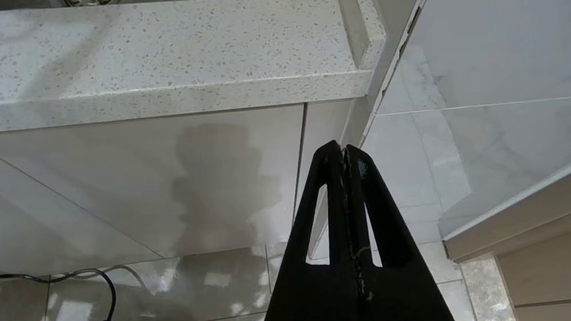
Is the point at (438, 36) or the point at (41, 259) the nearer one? The point at (438, 36)
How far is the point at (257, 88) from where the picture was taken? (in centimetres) 30.9 centimeters
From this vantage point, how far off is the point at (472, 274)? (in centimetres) 100.8 centimeters
